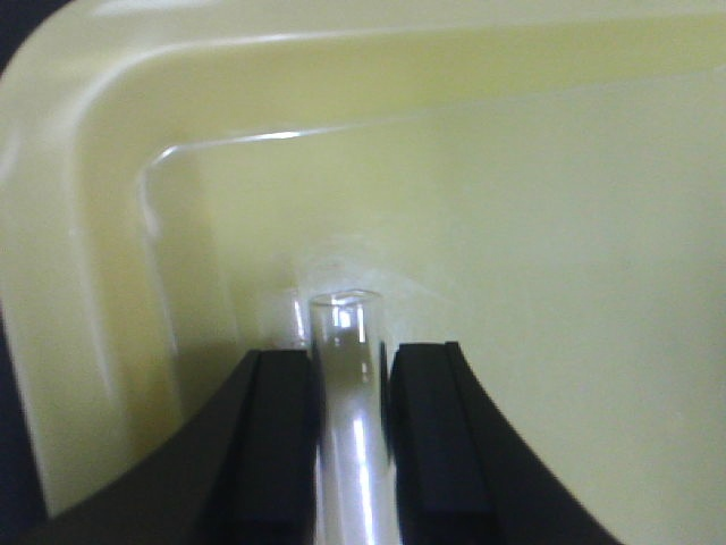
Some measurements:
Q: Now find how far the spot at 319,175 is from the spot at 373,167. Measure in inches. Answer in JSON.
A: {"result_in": 0.7}
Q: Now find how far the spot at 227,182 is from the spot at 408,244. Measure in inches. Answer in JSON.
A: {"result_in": 2.1}
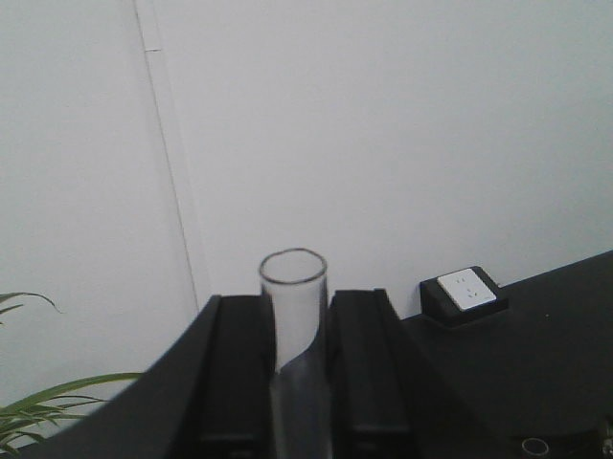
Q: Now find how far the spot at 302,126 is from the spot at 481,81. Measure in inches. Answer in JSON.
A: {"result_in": 15.8}
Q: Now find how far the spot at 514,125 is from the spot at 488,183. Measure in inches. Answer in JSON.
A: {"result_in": 5.3}
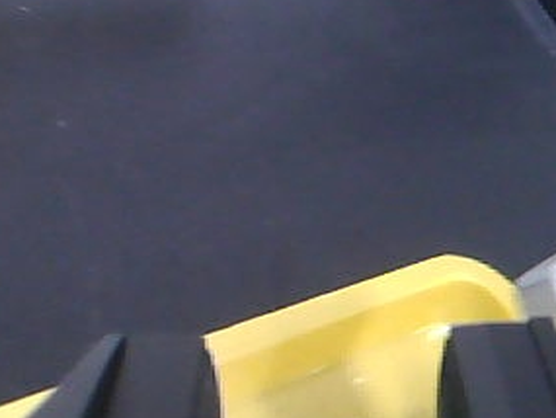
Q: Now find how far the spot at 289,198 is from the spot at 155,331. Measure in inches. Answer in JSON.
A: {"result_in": 4.5}
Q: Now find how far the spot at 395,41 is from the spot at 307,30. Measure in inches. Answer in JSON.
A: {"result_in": 2.5}
